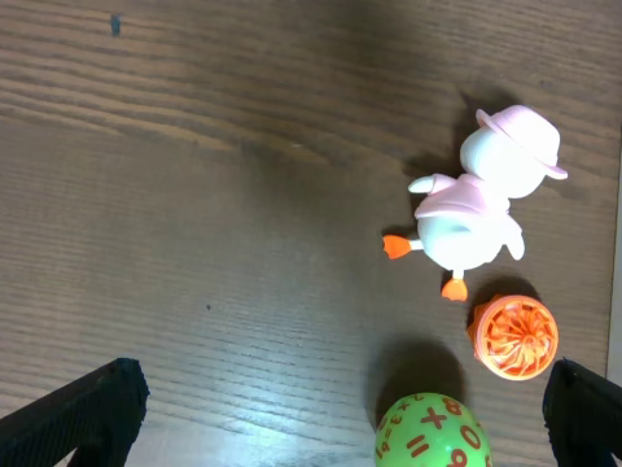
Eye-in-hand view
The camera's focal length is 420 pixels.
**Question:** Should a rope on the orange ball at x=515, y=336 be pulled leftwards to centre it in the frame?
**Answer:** Yes

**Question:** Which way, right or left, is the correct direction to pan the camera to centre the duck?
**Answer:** Right

